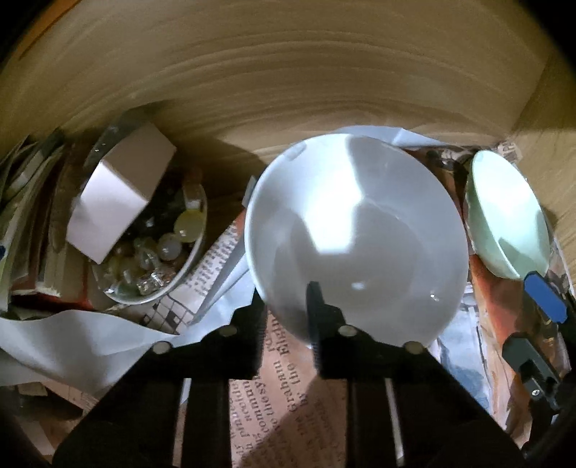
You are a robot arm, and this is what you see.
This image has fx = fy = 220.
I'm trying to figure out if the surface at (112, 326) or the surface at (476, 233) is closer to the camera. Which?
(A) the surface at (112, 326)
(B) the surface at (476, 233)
(A)

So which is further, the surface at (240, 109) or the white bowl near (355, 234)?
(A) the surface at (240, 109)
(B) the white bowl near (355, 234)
(B)

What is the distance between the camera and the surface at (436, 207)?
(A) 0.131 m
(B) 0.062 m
(A)

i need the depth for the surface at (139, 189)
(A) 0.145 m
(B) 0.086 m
(B)

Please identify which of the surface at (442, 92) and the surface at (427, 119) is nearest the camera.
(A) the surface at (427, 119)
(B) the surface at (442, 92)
(B)

